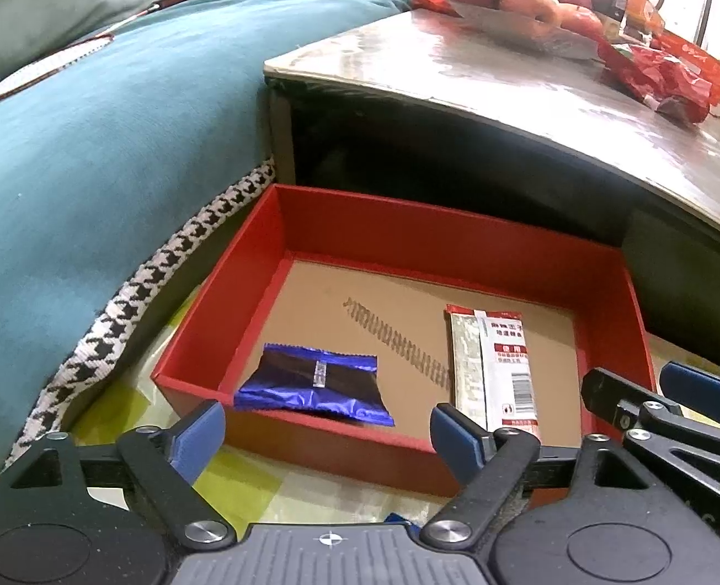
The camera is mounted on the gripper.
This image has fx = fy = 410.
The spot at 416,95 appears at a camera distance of 10.1 inches.
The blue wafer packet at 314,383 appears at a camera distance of 8.2 inches.
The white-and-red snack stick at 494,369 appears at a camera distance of 10.5 inches.
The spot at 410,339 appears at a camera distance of 11.6 inches.
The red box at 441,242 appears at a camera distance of 12.2 inches.
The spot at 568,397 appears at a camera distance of 10.4 inches.
